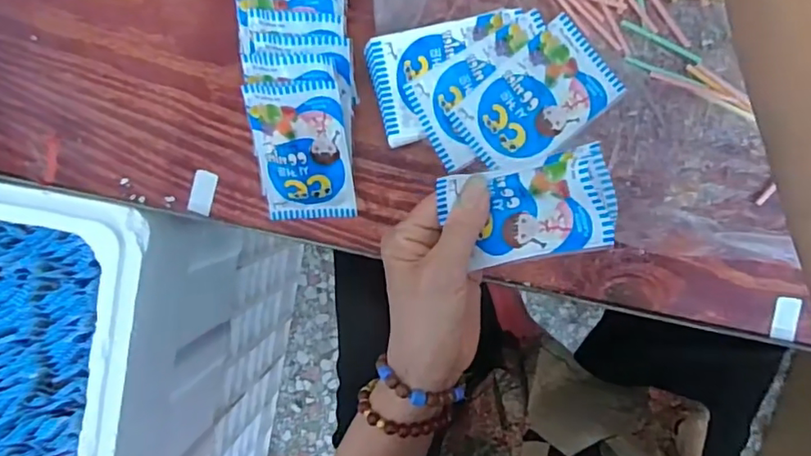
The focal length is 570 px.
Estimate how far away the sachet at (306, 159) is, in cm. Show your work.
Opposite edges: (288, 82), (316, 218)
Real size ≈ 9.8 cm
Apparent size = sqrt((316 - 288)^2 + (218 - 82)^2) = 139 px
Distance = focal length * real size / apparent size = 570 * 9.8 / 139 = 40.2 cm
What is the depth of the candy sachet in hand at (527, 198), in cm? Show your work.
Opposite edges: (441, 225), (614, 186)
Real size ≈ 9.9 cm
Apparent size = sqrt((614 - 441)^2 + (225 - 186)^2) = 177 px
Distance = focal length * real size / apparent size = 570 * 9.9 / 177 = 31.9 cm
